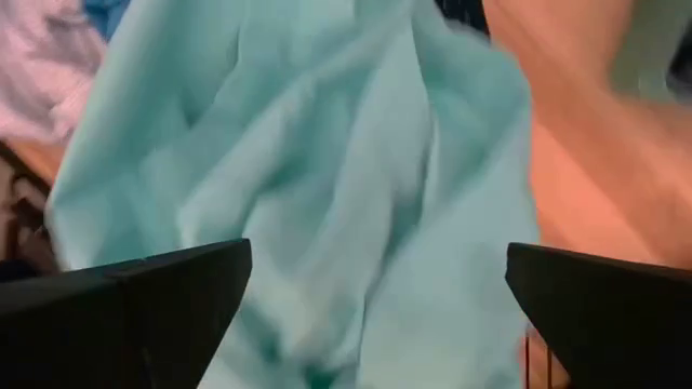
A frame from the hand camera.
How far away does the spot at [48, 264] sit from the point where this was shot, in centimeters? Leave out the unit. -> 30.2
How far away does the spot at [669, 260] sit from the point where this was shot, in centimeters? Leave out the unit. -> 28.9
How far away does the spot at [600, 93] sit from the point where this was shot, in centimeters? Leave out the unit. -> 26.8
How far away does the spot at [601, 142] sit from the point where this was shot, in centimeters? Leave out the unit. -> 27.6
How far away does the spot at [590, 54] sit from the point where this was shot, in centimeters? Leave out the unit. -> 26.3
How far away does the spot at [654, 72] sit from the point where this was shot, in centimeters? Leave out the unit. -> 22.1
